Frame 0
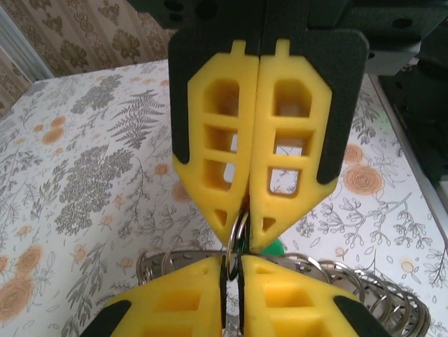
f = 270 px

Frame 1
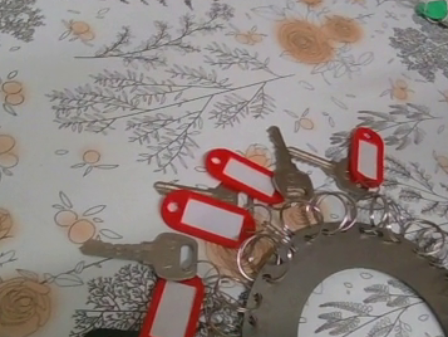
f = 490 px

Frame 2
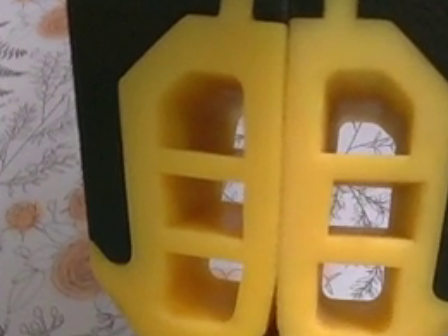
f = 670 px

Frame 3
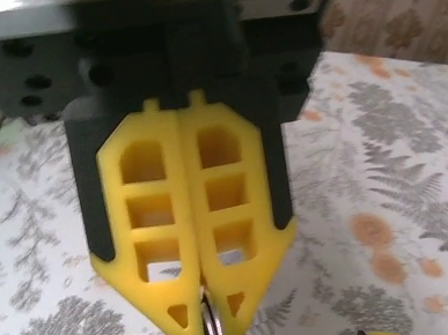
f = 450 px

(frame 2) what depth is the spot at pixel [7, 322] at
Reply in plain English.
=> From where the picture was taken, the spot at pixel [7, 322] is about 31.8 centimeters away.
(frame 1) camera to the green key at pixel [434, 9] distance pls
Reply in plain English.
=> From the look of it, the green key at pixel [434, 9] is 41.5 centimeters from the camera.
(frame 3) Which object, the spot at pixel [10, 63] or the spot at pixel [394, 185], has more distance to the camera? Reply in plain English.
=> Checking the spot at pixel [10, 63] against the spot at pixel [394, 185], the farther from the camera turns out to be the spot at pixel [394, 185].
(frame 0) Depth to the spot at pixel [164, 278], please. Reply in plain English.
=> The distance between the lens and the spot at pixel [164, 278] is 7.5 centimeters.
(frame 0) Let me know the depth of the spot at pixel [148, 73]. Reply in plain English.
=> The spot at pixel [148, 73] is at a depth of 55.8 centimeters.
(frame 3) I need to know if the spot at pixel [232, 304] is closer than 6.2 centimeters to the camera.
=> No.
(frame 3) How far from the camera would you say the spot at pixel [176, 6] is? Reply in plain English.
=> From where the picture was taken, the spot at pixel [176, 6] is about 11.0 centimeters away.
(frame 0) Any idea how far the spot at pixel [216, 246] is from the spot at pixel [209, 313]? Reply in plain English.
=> The real-world distance between the spot at pixel [216, 246] and the spot at pixel [209, 313] is approximately 22.6 centimeters.
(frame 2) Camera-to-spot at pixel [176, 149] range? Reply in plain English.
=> The spot at pixel [176, 149] sits 8.9 centimeters from the camera.
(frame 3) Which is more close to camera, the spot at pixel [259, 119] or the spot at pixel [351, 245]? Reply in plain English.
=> Measured from the camera, the closer of the spot at pixel [259, 119] and the spot at pixel [351, 245] is the spot at pixel [259, 119].
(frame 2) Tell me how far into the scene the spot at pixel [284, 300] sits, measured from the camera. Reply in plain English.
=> The spot at pixel [284, 300] sits 8.8 centimeters from the camera.
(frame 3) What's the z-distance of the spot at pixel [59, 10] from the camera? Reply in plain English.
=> The scene depth at the spot at pixel [59, 10] is 10.9 centimeters.
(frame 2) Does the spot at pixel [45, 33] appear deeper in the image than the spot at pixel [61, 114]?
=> Yes.
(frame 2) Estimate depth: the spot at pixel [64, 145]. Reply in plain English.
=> The spot at pixel [64, 145] lies at roughly 39.4 centimeters from the camera.
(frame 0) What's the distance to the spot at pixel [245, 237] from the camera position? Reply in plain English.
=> The distance from the camera to the spot at pixel [245, 237] comes out to 9.3 centimeters.
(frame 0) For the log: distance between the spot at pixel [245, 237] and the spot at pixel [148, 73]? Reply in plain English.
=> Straight-line distance, the spot at pixel [245, 237] to the spot at pixel [148, 73]: 54.1 centimeters.
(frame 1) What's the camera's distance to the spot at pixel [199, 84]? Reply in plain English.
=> The distance from the camera to the spot at pixel [199, 84] comes out to 30.1 centimeters.
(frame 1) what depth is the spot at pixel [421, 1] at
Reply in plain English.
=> The estimated depth of the spot at pixel [421, 1] from the camera is 42.9 centimeters.
